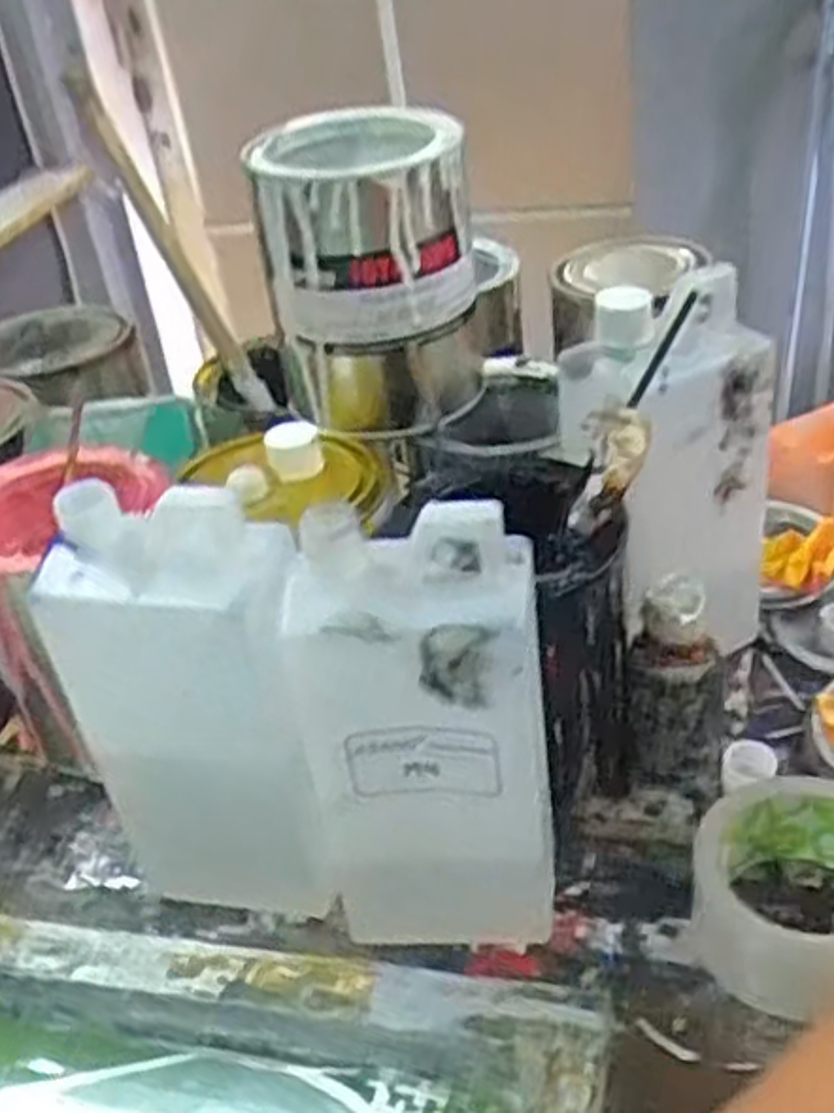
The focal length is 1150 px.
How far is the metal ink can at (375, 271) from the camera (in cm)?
61.6
